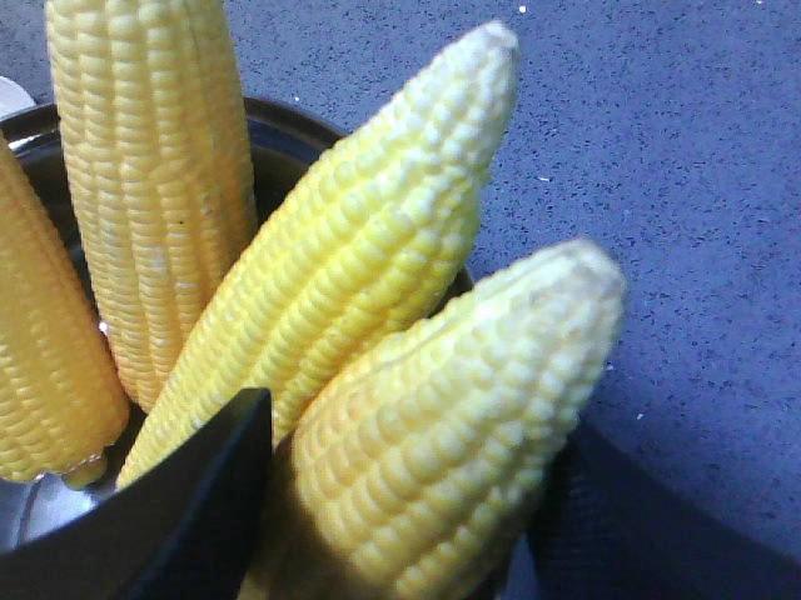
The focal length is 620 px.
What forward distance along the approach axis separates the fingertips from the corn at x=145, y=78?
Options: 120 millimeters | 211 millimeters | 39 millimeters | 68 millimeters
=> 39 millimeters
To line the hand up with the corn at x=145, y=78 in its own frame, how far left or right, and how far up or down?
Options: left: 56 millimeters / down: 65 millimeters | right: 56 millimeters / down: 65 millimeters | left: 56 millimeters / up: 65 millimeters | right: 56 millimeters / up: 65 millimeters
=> left: 56 millimeters / up: 65 millimeters
